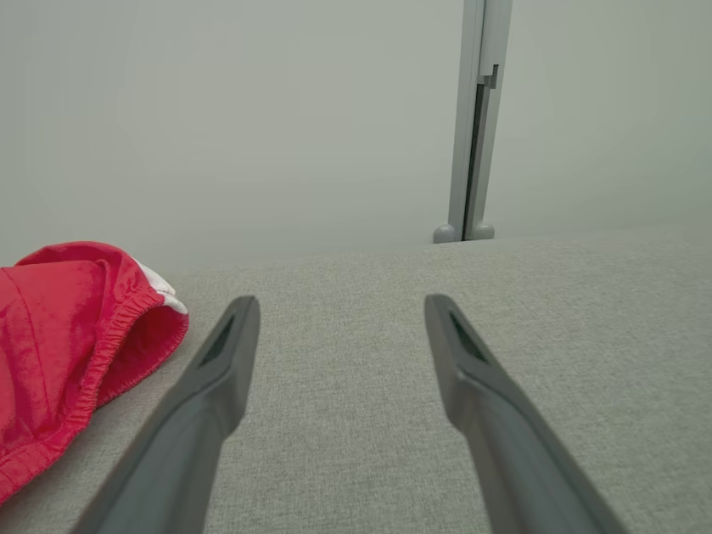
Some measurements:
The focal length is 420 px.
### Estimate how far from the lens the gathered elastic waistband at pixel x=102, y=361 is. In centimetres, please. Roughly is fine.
Approx. 24 centimetres

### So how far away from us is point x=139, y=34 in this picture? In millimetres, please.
Approx. 584 millimetres

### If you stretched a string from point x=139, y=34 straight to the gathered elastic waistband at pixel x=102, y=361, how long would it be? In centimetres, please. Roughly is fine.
Approx. 54 centimetres

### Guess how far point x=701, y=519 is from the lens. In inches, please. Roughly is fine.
Approx. 7 inches

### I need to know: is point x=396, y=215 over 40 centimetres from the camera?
Yes

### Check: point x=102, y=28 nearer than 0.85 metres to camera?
Yes

